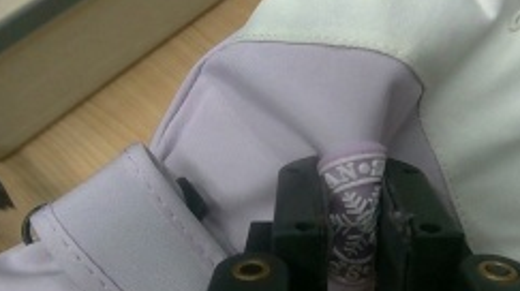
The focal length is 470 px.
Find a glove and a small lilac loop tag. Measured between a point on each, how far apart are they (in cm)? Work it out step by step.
Glove: at (508, 54), depth ≈ 12.2 cm
Small lilac loop tag: at (349, 170), depth ≈ 9.8 cm
Difference across the image ≈ 5.4 cm
Depth difference = 12.2 - 9.8 = 2.4 cm
Total distance = √(difference across the image² + depth difference²) = √(5.4² + 2.4²) = 5.9 cm
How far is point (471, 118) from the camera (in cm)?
13.0
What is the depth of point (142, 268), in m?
0.135
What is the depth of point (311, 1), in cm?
12.3
